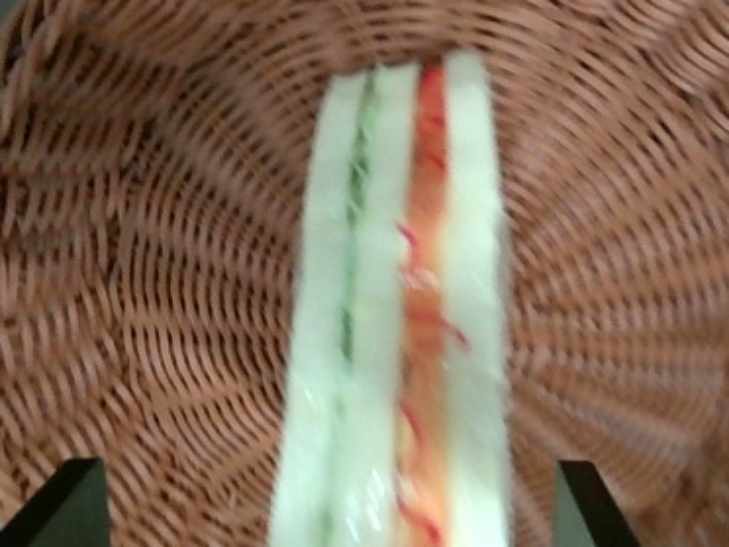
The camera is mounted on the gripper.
how much do i slide the jaws over and up or down so they're lined up on the sandwich at pixel (398, 338) 1.3 cm right, 2.6 cm up
Forward gap along the tool axis between gripper tips and the sandwich at pixel (398, 338)? 1.3 cm
